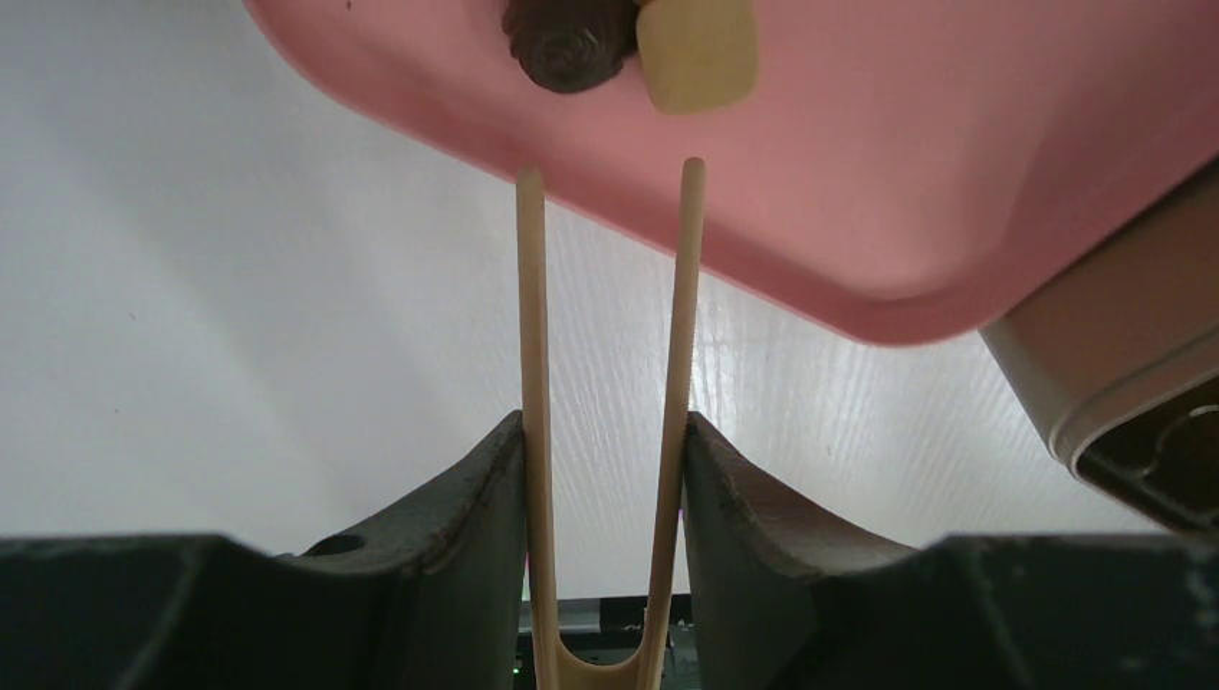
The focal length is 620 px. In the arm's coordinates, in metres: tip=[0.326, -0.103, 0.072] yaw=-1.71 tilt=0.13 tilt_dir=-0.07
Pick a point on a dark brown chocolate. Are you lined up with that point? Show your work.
Dark brown chocolate: pixel (569, 35)
Where the gripper would land: (608, 272)
Error right in the image ~ -0.007 m
Error up in the image ~ 0.075 m
Image right, in the arm's axes = (cos(yaw), sin(yaw)) = (cos(-1.71), sin(-1.71)) = (-0.139, -0.990)
Image up, in the arm's axes = (-sin(yaw), cos(yaw)) = (0.990, -0.139)
Move = error right * image right + error up * image up = -0.007 * (-0.139, -0.990) + 0.075 * (0.990, -0.139) = (0.075, -0.003) m
Goal = tip + move = (0.326, -0.103) + (0.075, -0.003) = (0.401, -0.106) m
Distance to move = sqrt(0.075**2 + (-0.003)**2) = 0.075 m
Lined up (within 0.02 m)? 0.075 >= 0.02, so no
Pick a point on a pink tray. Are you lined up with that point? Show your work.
Pink tray: pixel (958, 132)
Where the gripper would land: (608, 272)
Error right in the image ~ 0.090 m
Error up in the image ~ 0.047 m
Image right, in the arm's axes = (cos(yaw), sin(yaw)) = (cos(-1.71), sin(-1.71)) = (-0.139, -0.990)
Image up, in the arm's axes = (-sin(yaw), cos(yaw)) = (0.990, -0.139)
Move = error right * image right + error up * image up = 0.090 * (-0.139, -0.990) + 0.047 * (0.990, -0.139) = (0.034, -0.096) m
Goal = tip + move = (0.326, -0.103) + (0.034, -0.096) = (0.360, -0.199) m
Distance to move = sqrt(0.034**2 + (-0.096)**2) = 0.102 m
Lined up (within 0.02 m)? 0.102 >= 0.02, so no
